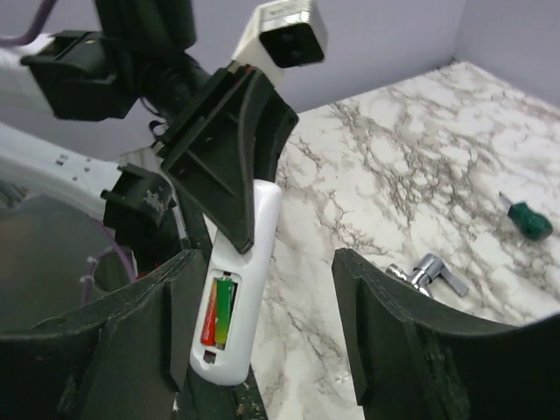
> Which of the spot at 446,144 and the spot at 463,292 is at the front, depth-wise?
The spot at 463,292
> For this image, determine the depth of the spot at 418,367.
6.1 centimeters
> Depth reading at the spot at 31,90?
29.7 centimeters
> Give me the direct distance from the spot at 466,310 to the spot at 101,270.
51.9 centimeters
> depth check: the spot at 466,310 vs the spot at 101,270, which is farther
The spot at 101,270
